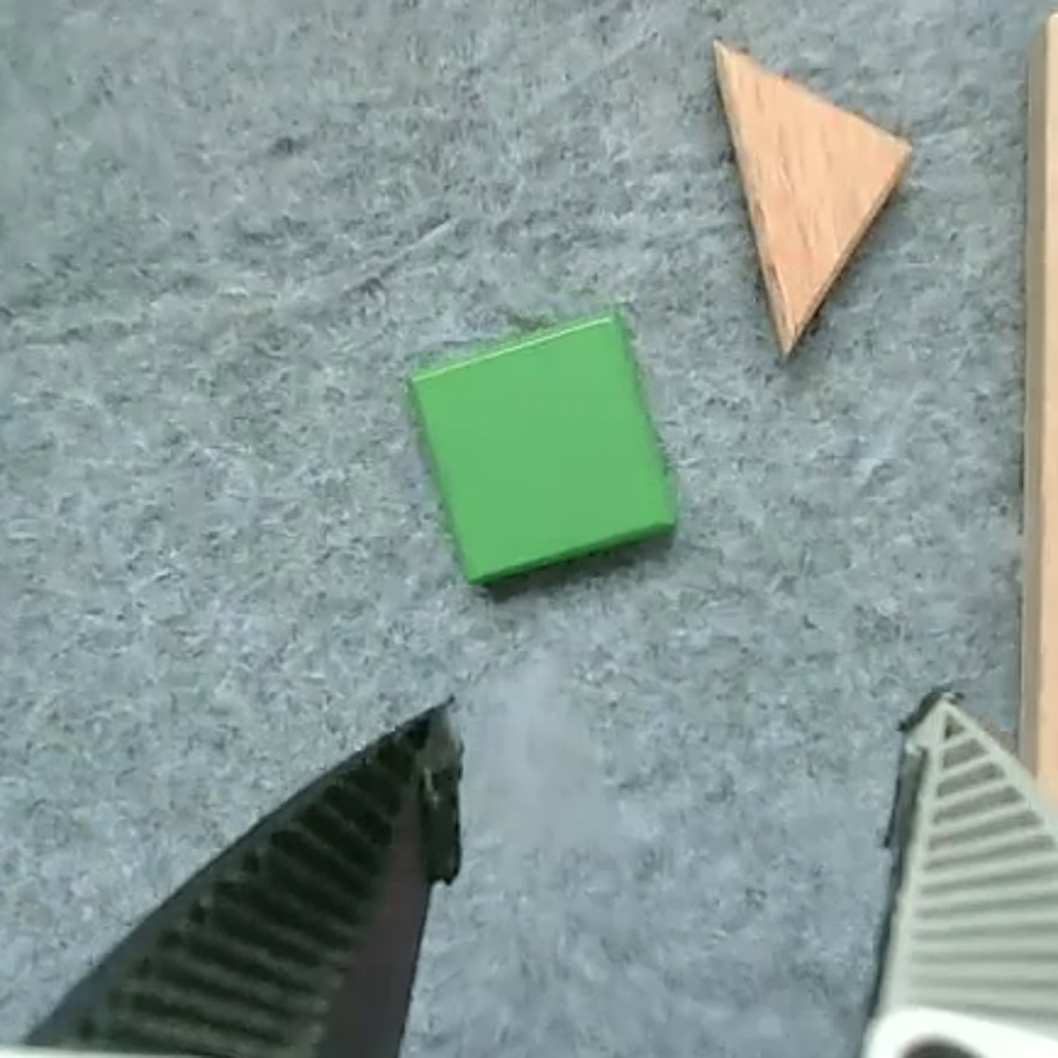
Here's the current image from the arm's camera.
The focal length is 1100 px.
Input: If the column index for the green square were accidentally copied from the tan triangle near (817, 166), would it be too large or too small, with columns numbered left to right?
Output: Too large
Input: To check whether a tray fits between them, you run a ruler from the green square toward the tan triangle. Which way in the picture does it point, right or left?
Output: Right
